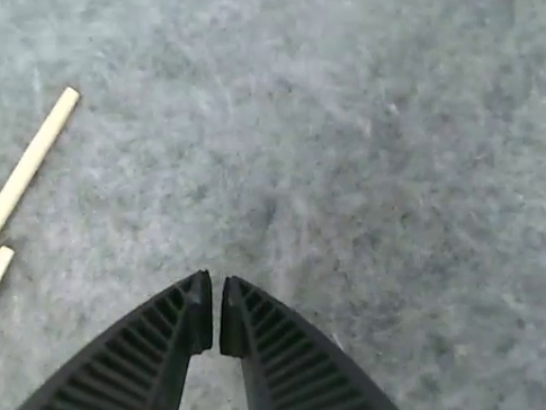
(1) distance from the point at (259,33) to the point at (208,401)? Use cm.
Solution: 10.9 centimetres.
(2) Determine whether the point at (368,344) is positioned at a distance of less than 9 centimetres from the camera.
Solution: No.
(3) How far is the point at (405,94) from where the picture was taken? Use cm.
Solution: 14.9 centimetres.
(4) Please report the distance between the lens and the point at (259,33). Use cm.
Solution: 15.6 centimetres.
(5) Next: depth of the point at (208,401) minus depth of the point at (341,353). Use cm.
Solution: 4.1 centimetres.
(6) Let me know the depth of the point at (282,229). Use cm.
Solution: 14.8 centimetres.
